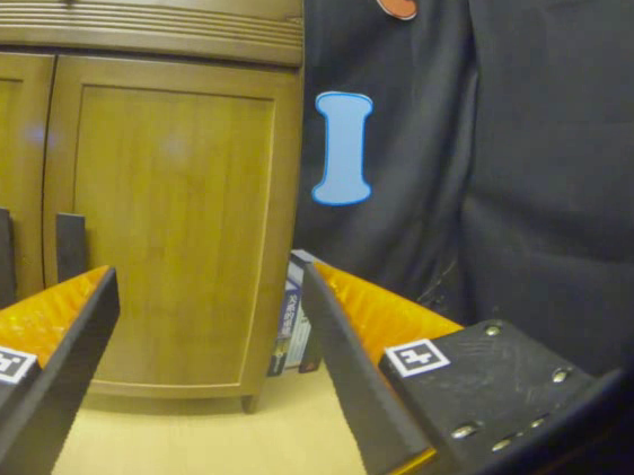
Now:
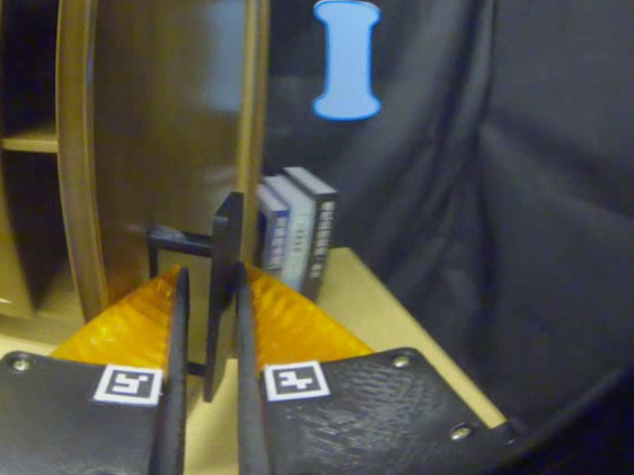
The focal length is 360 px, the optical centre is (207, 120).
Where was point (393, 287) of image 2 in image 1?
hidden
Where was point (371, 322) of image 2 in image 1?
hidden
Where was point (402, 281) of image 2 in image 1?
hidden
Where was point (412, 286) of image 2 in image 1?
hidden
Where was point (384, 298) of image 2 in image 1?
hidden
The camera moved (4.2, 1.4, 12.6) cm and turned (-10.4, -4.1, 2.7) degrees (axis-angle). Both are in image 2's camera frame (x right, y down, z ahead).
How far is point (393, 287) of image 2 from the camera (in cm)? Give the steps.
Match in image 1: hidden, so can't triangulate
Depth by eye ~ 86.2 cm
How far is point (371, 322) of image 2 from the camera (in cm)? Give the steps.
Match in image 1: hidden, so can't triangulate
Depth by eye ~ 49.1 cm
